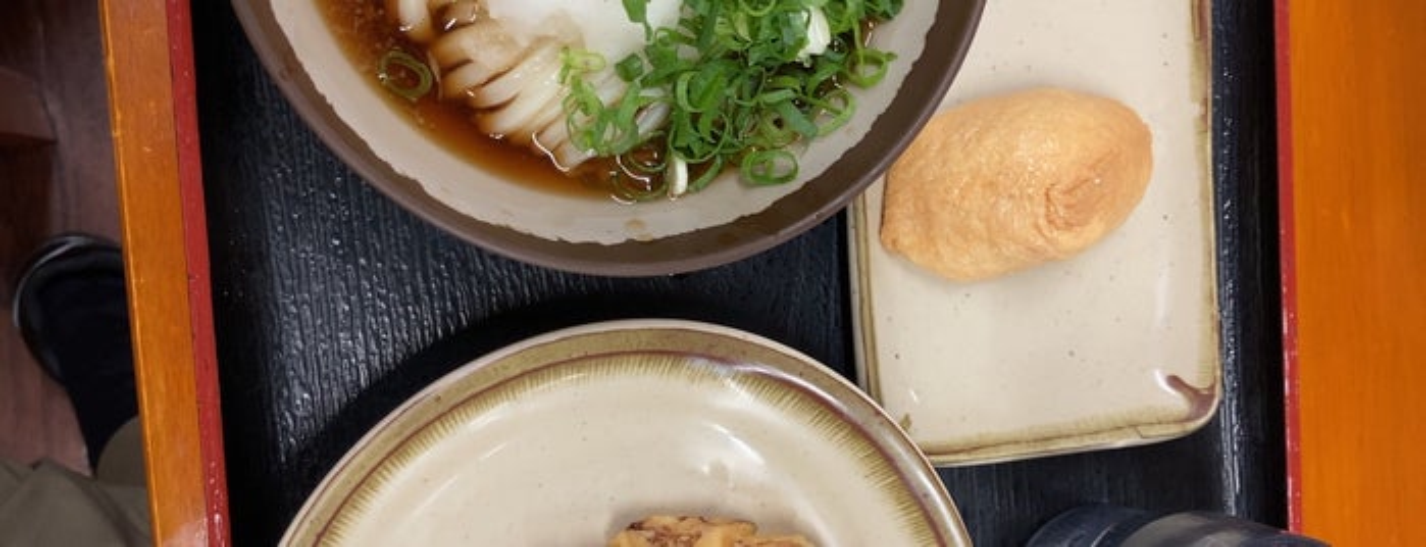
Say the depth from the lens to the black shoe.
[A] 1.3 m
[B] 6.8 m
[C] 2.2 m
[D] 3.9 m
A
